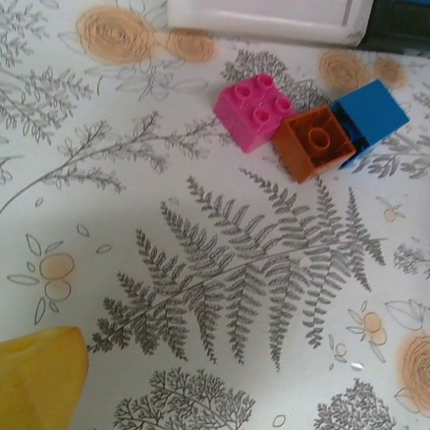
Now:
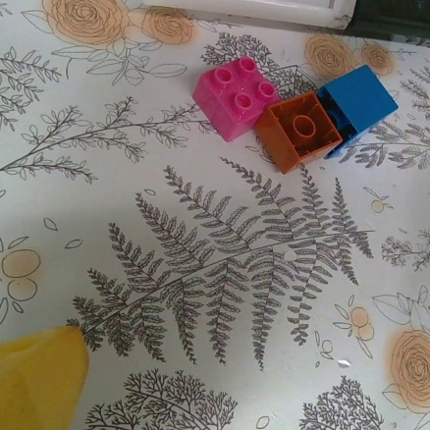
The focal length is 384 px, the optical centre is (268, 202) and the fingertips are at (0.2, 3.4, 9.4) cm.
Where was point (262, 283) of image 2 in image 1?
[279, 288]
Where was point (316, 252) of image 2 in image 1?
[330, 259]
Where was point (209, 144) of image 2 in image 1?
[229, 156]
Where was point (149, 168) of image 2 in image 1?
[173, 178]
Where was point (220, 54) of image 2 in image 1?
[239, 70]
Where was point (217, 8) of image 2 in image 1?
[236, 27]
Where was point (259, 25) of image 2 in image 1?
[276, 42]
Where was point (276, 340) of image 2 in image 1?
[292, 342]
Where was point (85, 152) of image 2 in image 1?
[114, 163]
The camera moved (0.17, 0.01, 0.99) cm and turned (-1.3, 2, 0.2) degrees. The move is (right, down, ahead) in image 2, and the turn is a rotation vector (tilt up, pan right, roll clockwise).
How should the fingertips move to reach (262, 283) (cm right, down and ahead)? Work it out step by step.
Match in image 1: (279, 288)
Lens distortion: small
With the camera's turn undone = (279, 288) rotated by (1.3, -2, -0.2) degrees = (266, 279)
Shift in x = 266 − 262 = 4 px, too small to triangulate
Depth by eye ≈ 18.3 cm
Right of the camera = (x − centre x) × depth ÷ focal length = (262 − 268) × 18.3 ÷ 384 = -0.3 cm
Down from the camera = (y − centre y) × depth ÷ focal length = (283 − 202) × 18.3 ÷ 384 = 3.9 cm
Offset = (right, down, depth) − fingertips = (-0.3, 3.9, 18.3) − (0.2, 3.4, 9.4) = (-0.5, 0.5, 8.9) cm
Between the fingers? no
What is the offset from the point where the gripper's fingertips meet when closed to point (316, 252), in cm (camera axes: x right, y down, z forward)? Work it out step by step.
Match in image 1: (330, 259)
Lens distortion: small
With the camera's turn undone = (330, 259) rotated by (1.3, -2, -0.2) degrees = (316, 250)
Shift in y = 250 − 252 = -2 px, too small to triangulate
Depth by eye ≈ 20.0 cm
Right of the camera = (x − centre x) × depth ÷ focal length = (316 − 268) × 20.0 ÷ 384 = 2.5 cm
Down from the camera = (y − centre y) × depth ÷ focal length = (252 − 202) × 20.0 ÷ 384 = 2.6 cm
Offset = (right, down, depth) − fingertips = (2.5, 2.6, 20.0) − (0.2, 3.4, 9.4) = (2.3, -0.8, 10.6) cm
Between the fingers? no
